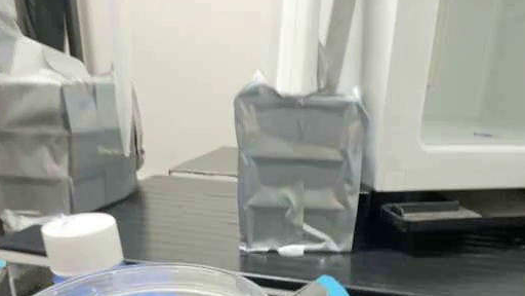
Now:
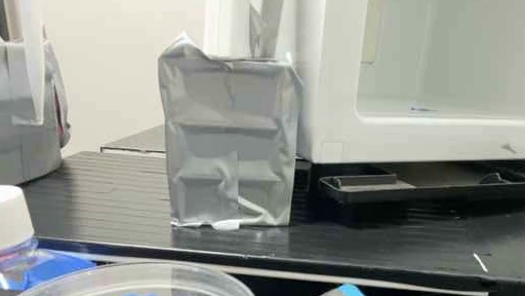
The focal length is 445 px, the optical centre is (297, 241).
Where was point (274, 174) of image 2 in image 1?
[338, 202]
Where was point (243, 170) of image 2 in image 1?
[309, 198]
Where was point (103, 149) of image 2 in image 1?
[171, 172]
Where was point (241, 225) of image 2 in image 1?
[305, 251]
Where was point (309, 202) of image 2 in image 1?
[372, 230]
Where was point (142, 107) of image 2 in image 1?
[203, 129]
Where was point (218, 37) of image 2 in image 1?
[291, 76]
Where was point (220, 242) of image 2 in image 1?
[285, 267]
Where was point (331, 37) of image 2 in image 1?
[397, 71]
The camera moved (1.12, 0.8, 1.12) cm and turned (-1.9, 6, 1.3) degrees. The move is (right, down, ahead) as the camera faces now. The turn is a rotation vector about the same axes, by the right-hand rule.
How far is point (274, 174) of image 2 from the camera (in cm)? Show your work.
Same point in image 1: (338, 202)
Lens distortion: small
With the camera's turn undone = (338, 202) rotated by (1.9, -6, -1.3) degrees = (290, 187)
Disparity in x = 290 - 274 = 16 px
Pixels from centre = 290 - 297 = -7 px
Depth = (focal length * move right - pixels from centre * move ahead) / disparity = (445 * 1.12 - (-7) * 1.12) / 16 = (498.4 - (-7.84)) / 16 = 506.24 / 16 = 31.6 cm
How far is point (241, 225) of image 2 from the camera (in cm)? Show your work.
Same point in image 1: (305, 251)
Lens distortion: small
With the camera's turn undone = (305, 251) rotated by (1.9, -6, -1.3) degrees = (258, 237)
Disparity in x = 258 - 241 = 17 px
Pixels from centre = 258 - 297 = -39 px
Depth = (focal length * move right - pixels from centre * move ahead) / disparity = (445 * 1.12 - (-39) * 1.12) / 17 = (498.4 - (-43.68)) / 17 = 542.08 / 17 = 31.9 cm
